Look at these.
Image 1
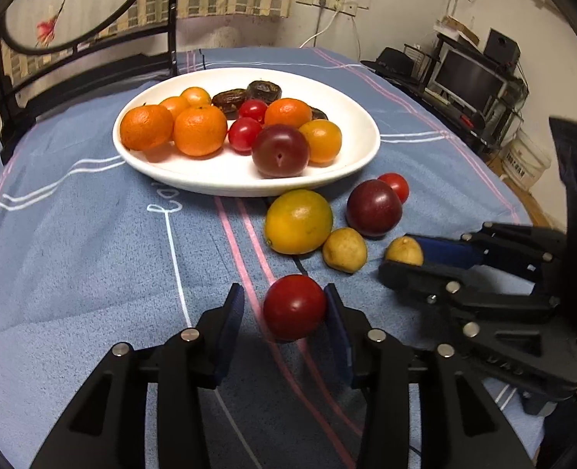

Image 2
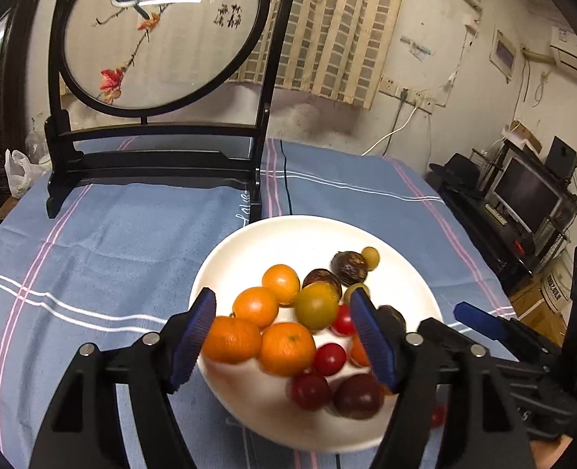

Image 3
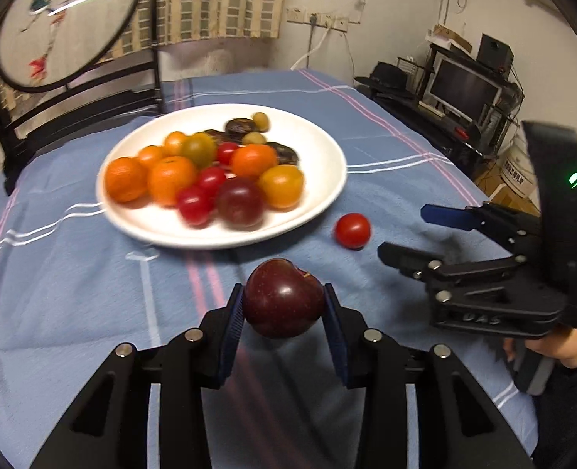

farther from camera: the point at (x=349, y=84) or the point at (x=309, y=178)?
the point at (x=349, y=84)
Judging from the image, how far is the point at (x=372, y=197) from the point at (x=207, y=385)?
24 centimetres or so.
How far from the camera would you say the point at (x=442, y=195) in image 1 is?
21 centimetres or so.
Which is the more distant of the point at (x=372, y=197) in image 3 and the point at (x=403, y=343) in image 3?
It would be the point at (x=372, y=197) in image 3.
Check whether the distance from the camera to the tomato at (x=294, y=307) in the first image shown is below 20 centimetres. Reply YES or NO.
YES
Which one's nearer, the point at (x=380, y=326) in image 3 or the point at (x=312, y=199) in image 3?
Looks like the point at (x=380, y=326) in image 3.
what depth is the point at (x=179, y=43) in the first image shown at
The depth is 68 centimetres.
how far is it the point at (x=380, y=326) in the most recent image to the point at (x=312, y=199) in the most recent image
That's roughly 12 centimetres.
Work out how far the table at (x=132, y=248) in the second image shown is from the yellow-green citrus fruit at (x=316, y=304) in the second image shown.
It's about 22 centimetres.
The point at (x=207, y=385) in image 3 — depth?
6 centimetres from the camera.
